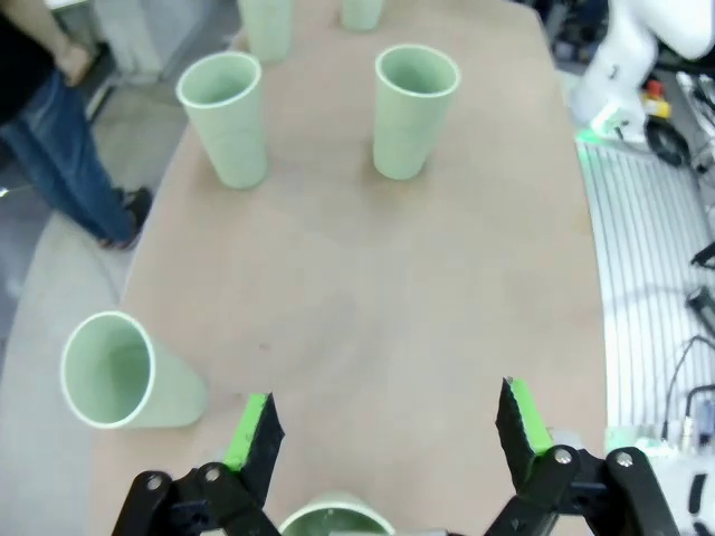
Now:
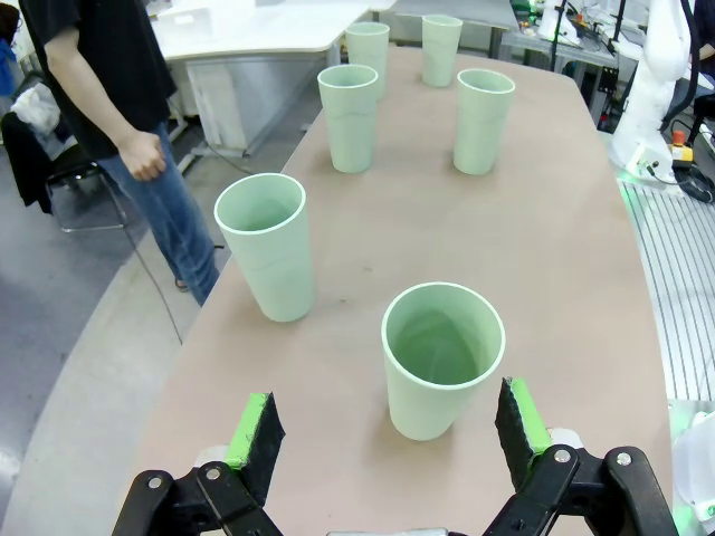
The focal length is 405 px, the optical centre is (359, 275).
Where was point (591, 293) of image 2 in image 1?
[533, 351]
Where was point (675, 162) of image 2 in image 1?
[647, 118]
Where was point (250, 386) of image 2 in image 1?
hidden
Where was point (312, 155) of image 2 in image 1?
[195, 161]
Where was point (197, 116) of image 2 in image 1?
[107, 43]
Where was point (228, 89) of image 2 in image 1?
[135, 15]
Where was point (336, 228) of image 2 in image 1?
[226, 282]
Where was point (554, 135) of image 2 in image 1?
[507, 102]
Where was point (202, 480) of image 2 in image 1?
on the gripper
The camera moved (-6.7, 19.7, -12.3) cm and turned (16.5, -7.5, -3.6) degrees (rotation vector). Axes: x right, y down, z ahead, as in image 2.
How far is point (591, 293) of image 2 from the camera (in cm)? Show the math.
Match in image 1: (533, 351)
Lens distortion: too large to triangulate
Depth by eye ≈ 48.7 cm
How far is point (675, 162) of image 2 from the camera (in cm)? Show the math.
Match in image 1: (647, 118)
Lens distortion: too large to triangulate
Depth by eye ≈ 87.9 cm
